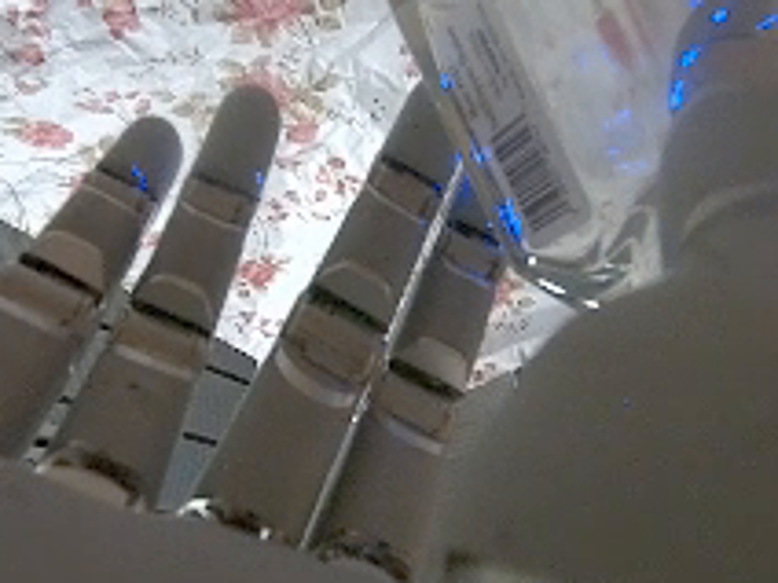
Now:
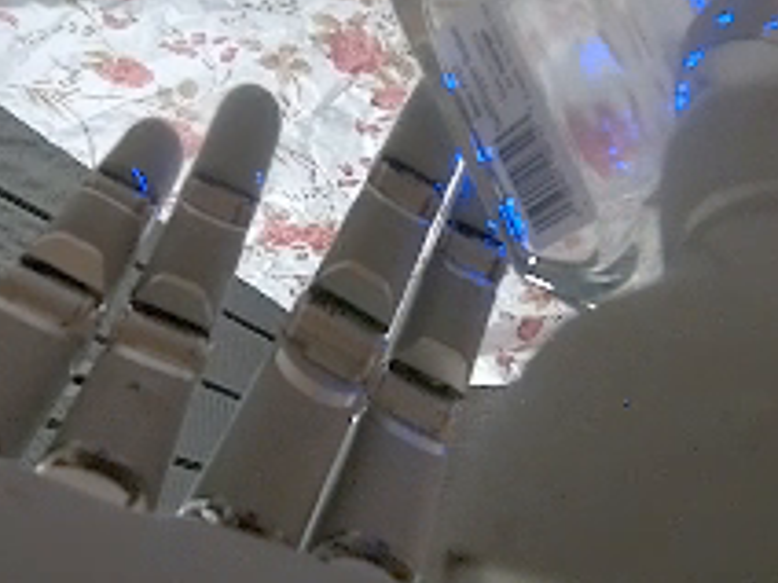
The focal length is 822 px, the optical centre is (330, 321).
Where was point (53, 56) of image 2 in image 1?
out of view
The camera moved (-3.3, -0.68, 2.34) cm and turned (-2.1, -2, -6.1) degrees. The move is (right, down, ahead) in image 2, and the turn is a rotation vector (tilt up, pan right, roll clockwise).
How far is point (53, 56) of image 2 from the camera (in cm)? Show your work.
Match in image 1: out of view, so can't triangulate
Depth: about 70.8 cm
